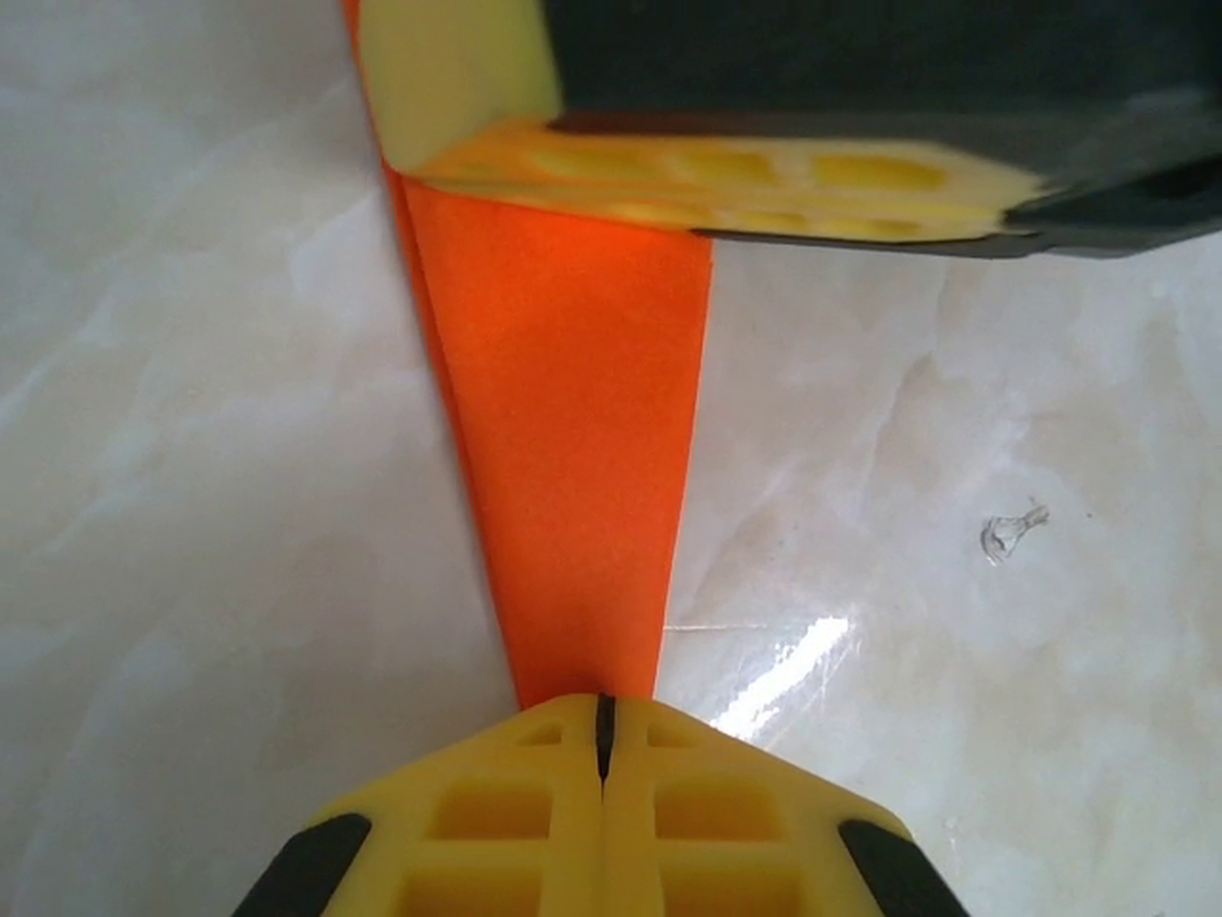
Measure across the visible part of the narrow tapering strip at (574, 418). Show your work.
True span ~ 3.3 cm
Endpoints: (456, 447), (697, 389)
Apparent span = sqrt((697 - 456)**2 + (447 - 389)**2) = 248 px
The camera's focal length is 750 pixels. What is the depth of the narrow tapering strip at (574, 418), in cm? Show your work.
Depth = focal length * true span / apparent span = 750 * 3.3 / 248 = 10.0 cm
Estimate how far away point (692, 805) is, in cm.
7.1
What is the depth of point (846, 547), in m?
0.109
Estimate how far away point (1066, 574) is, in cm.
12.1
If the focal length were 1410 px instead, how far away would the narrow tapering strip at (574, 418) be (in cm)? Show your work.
Depth = focal length * true span / apparent span = 1410 * 3.3 / 248 = 18.8 cm
